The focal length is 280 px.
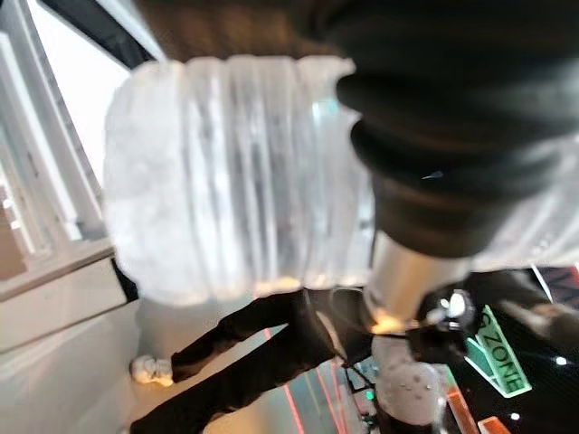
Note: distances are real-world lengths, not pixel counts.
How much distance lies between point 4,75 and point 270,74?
42.9cm

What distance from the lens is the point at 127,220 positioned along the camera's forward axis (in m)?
0.095

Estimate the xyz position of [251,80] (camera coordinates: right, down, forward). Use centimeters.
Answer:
(-1.4, -4.8, 8.9)

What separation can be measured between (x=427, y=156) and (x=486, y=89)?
0.053 feet

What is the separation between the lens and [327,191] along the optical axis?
0.313 ft

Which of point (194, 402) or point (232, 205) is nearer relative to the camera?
point (232, 205)

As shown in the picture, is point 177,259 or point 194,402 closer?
point 177,259

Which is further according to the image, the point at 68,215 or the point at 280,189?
the point at 68,215

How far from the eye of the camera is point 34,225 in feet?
1.029

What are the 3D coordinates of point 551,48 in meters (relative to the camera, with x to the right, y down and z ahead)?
(0.039, -0.029, 0.043)

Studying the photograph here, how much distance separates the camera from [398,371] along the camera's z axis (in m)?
0.288

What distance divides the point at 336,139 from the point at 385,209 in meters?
0.028

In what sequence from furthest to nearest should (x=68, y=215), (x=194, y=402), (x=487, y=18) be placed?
1. (x=194, y=402)
2. (x=68, y=215)
3. (x=487, y=18)

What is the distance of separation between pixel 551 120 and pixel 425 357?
0.210m

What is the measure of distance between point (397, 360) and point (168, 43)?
1.014ft

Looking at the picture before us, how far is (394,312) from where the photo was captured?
0.321 ft

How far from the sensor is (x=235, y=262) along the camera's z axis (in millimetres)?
101

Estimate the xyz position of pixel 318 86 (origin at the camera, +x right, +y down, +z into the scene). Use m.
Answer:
(0.008, -0.048, 0.092)

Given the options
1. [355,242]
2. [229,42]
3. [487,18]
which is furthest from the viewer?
[355,242]

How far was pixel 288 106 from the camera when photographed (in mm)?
91

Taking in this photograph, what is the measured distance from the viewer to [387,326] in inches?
5.28

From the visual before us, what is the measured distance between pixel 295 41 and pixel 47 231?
36.5 centimetres

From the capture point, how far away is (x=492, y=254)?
113 mm
